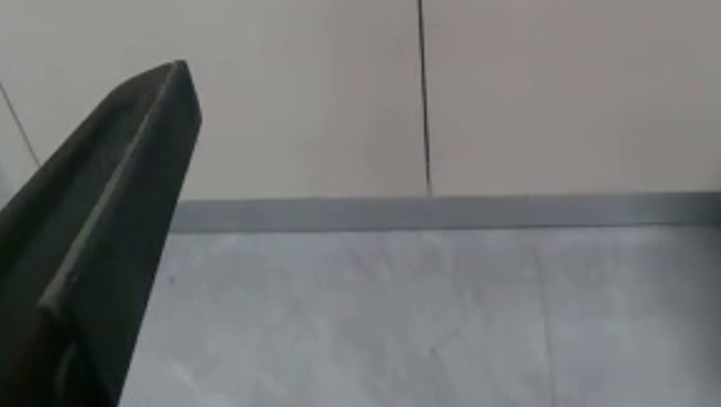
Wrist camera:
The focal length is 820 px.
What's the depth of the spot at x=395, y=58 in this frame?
30.4 in.

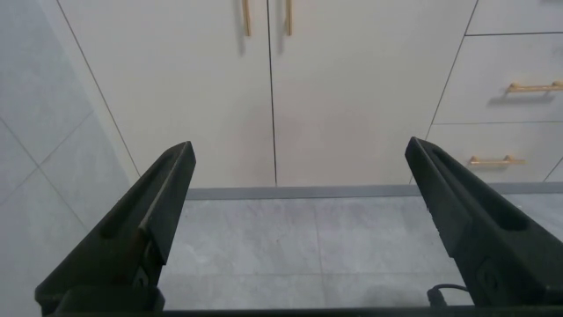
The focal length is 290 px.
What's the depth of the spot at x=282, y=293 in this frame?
30.9 in.

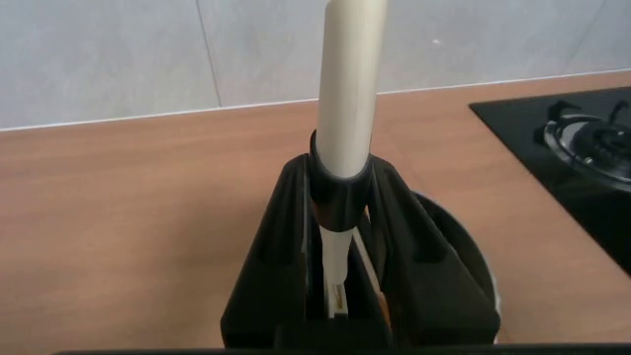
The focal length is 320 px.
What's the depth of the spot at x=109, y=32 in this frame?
21.4 in.

